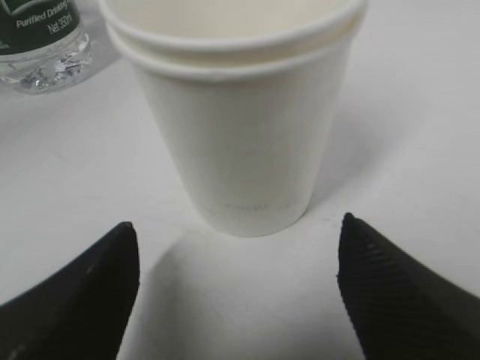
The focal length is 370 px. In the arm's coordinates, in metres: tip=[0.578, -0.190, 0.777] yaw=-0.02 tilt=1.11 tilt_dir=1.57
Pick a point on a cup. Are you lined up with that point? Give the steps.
Cup: pixel (241, 67)
Going straight down, the gripper lands at: (238, 267)
Gap right in the image ≈ 0.003 m
Gap up in the image ≈ 0.014 m
Image right, in the arm's axes = (cos(yaw), sin(yaw)) = (cos(-0.02), sin(-0.02)) = (1.000, -0.020)
Image up, in the arm's axes = (-sin(yaw), cos(yaw)) = (0.020, 1.000)
Move = gap right * image right + gap up * image up = 0.003 * (1.000, -0.020) + 0.014 * (0.020, 1.000) = (0.003, 0.014) m
Goal = tip + move = (0.578, -0.190) + (0.003, 0.014) = (0.581, -0.176) m
Length of the move = sqrt(0.003^2 + 0.014^2) = 0.014 m
Lined up (within 0.02 m)? 0.014 < 0.02, so yes
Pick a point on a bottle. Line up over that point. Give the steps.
Bottle: pixel (46, 55)
Going straight down, the gripper lands at: (238, 267)
Gap right in the image ≈ -0.110 m
Gap up in the image ≈ 0.132 m
Image right, in the arm's axes = (cos(yaw), sin(yaw)) = (cos(-0.02), sin(-0.02)) = (1.000, -0.020)
Image up, in the arm's axes = (-sin(yaw), cos(yaw)) = (0.020, 1.000)
Move = gap right * image right + gap up * image up = -0.110 * (1.000, -0.020) + 0.132 * (0.020, 1.000) = (-0.107, 0.134) m
Goal = tip + move = (0.578, -0.190) + (-0.107, 0.134) = (0.471, -0.056) m
Length of the move = sqrt((-0.107)^2 + 0.134^2) = 0.171 m
Lined up to begin with (within 0.02 m)? 0.171 >= 0.02, so no
